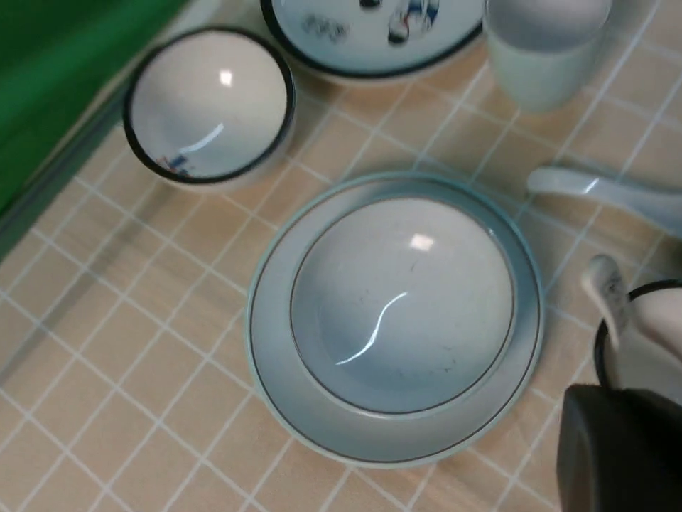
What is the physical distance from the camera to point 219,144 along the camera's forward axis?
45.9 centimetres

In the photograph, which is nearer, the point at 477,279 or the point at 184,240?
the point at 477,279

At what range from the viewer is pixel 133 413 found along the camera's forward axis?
0.418 meters

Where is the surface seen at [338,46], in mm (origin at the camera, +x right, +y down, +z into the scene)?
(-2, -156, 483)

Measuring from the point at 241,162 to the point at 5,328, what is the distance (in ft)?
0.667

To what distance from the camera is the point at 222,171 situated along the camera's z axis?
17.61 inches

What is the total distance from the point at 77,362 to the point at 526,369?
293 millimetres

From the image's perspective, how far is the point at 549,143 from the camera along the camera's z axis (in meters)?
0.424

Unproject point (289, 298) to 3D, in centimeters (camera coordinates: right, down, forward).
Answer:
(-3.3, 2.7, 40.8)

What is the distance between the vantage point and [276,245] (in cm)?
42.0

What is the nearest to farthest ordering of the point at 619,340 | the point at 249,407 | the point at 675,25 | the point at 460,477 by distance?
the point at 619,340 < the point at 460,477 < the point at 249,407 < the point at 675,25

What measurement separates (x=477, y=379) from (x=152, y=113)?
277 mm

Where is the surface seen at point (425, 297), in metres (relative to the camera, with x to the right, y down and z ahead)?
(0.052, 0.026, 0.397)

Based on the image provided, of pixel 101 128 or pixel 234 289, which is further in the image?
pixel 101 128

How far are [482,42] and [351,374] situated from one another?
262 mm

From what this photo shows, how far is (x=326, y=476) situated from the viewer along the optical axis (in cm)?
37.5

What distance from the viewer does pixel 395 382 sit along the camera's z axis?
36.6 cm

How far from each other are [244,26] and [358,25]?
0.098 meters

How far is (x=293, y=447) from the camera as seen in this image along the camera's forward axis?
387 mm

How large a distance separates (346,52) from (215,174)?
135 millimetres

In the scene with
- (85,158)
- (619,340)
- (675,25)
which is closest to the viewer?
(619,340)

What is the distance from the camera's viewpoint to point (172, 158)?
440 millimetres

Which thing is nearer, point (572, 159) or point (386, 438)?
point (386, 438)
